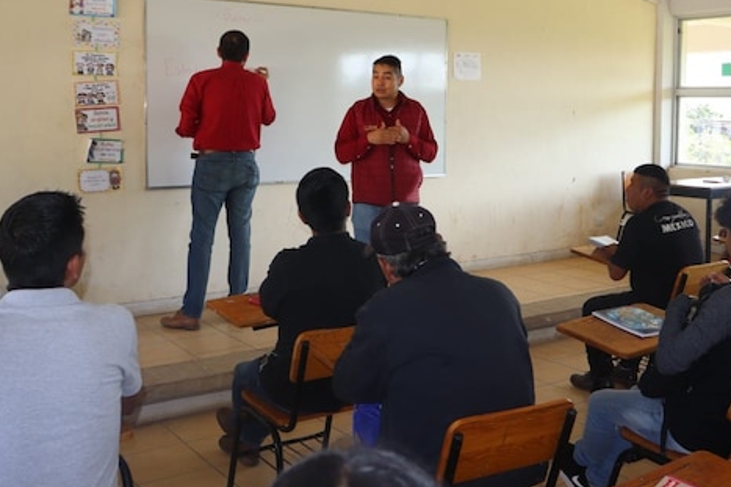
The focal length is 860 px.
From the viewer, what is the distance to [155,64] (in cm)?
533

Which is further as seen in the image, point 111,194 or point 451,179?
point 451,179

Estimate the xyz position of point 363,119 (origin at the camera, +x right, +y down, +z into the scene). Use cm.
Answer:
(-1, -67, 460)

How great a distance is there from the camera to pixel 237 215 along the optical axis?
5106mm

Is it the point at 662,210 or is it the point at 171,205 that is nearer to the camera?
the point at 662,210

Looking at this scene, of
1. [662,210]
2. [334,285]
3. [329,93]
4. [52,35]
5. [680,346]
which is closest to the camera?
[680,346]

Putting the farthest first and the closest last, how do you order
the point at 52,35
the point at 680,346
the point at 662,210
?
the point at 52,35 > the point at 662,210 > the point at 680,346

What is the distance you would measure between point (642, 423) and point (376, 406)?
83 cm

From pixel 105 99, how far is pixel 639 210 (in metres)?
3.20

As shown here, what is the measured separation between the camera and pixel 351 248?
9.66 ft

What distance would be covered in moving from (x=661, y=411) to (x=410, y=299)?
106 cm

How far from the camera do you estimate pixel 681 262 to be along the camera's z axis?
3768 mm

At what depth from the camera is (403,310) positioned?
2.05 m

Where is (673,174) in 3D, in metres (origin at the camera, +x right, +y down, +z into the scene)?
(3.10, -0.69, 8.39)

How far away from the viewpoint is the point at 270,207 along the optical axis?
5993 mm

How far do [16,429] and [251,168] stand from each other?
3.49 metres

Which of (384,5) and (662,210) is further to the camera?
(384,5)

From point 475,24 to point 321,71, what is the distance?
4.97 feet

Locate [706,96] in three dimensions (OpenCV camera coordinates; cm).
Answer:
(333, -143, 806)

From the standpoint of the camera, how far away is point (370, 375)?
2.11 m

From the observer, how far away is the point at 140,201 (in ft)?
17.8

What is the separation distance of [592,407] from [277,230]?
3.59 m

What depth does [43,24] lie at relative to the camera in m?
4.96
